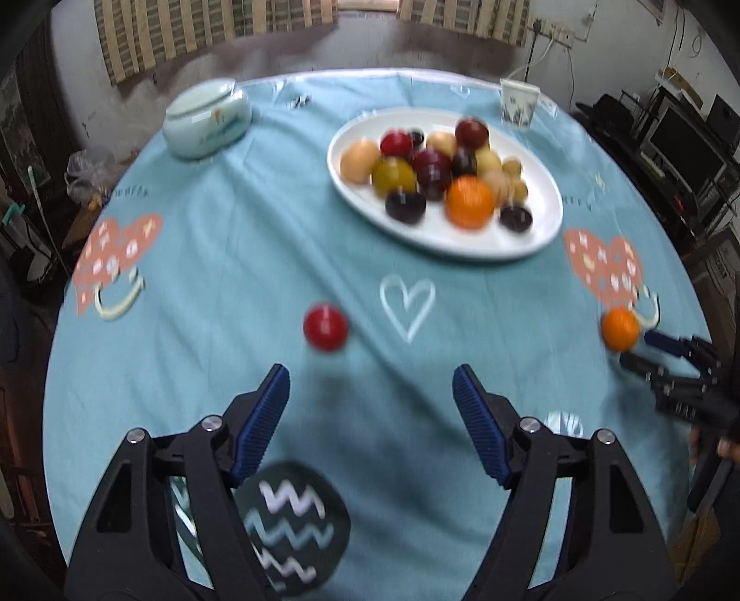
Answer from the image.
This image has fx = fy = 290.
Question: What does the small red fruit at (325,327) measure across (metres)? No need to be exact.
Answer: ~0.03 m

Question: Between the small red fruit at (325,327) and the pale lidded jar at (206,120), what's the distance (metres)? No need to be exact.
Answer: ~0.31 m

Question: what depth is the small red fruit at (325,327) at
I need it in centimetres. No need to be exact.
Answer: ~18 cm

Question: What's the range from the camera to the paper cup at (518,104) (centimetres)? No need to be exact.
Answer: ~34 cm

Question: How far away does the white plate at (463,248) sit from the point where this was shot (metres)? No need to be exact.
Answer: ~0.20 m

